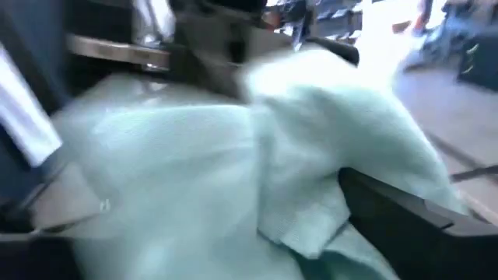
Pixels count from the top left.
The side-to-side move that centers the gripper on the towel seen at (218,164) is two centimetres left.
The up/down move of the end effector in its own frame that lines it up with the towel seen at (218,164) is two centimetres up.
